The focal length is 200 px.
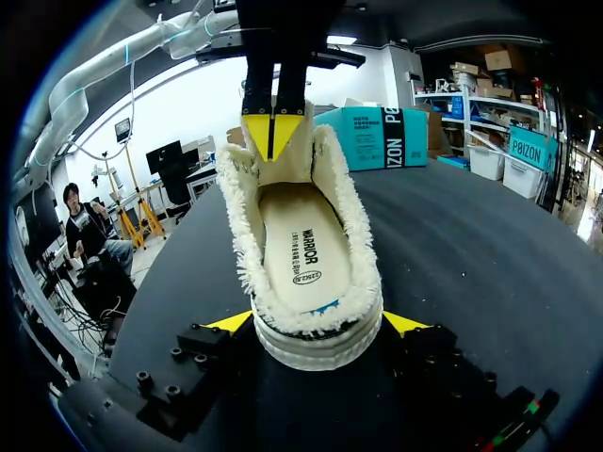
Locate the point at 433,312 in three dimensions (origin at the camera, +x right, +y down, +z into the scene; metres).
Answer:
(0.077, 0.046, 0.105)

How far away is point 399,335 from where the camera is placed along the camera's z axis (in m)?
0.080

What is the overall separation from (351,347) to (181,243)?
25.8cm

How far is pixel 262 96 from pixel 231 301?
0.507 ft

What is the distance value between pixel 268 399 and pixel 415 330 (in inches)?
3.12

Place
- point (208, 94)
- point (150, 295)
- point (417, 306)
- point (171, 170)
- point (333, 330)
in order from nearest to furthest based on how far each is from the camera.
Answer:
point (333, 330) → point (417, 306) → point (150, 295) → point (171, 170) → point (208, 94)

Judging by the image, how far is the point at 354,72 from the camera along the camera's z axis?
2.478m

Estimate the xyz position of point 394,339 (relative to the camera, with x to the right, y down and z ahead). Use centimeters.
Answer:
(3.8, 4.7, 8.0)

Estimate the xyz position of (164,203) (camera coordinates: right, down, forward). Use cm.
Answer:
(-269.7, -64.8, 278.0)

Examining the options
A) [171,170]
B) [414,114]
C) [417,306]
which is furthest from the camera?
[171,170]

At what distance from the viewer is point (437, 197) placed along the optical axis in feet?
0.843

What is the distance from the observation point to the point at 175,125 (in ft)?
7.729

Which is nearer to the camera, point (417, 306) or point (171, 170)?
point (417, 306)

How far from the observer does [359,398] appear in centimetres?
7.1

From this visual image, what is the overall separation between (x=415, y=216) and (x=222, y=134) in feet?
11.247

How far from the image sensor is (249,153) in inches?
5.34

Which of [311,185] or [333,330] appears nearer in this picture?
[333,330]

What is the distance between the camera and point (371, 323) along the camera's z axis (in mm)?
79

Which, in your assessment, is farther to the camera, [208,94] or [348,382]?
[208,94]

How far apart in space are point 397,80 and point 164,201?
4.620 meters

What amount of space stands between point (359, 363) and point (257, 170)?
0.151m

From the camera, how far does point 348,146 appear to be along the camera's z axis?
15.17 inches

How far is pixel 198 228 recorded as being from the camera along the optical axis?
267 millimetres
